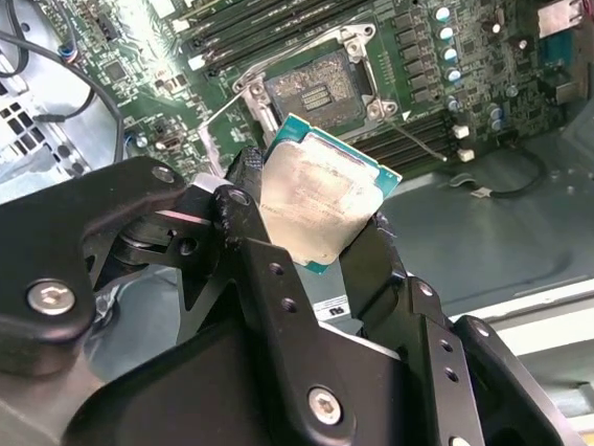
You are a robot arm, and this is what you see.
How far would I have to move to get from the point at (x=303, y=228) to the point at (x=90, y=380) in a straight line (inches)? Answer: 4 inches
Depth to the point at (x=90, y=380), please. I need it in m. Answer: 0.06 meters
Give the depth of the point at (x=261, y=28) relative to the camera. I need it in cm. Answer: 27 centimeters
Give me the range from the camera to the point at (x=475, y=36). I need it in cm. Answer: 27 centimeters
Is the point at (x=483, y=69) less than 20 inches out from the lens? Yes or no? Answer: Yes
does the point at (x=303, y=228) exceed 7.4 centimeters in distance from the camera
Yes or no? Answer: Yes
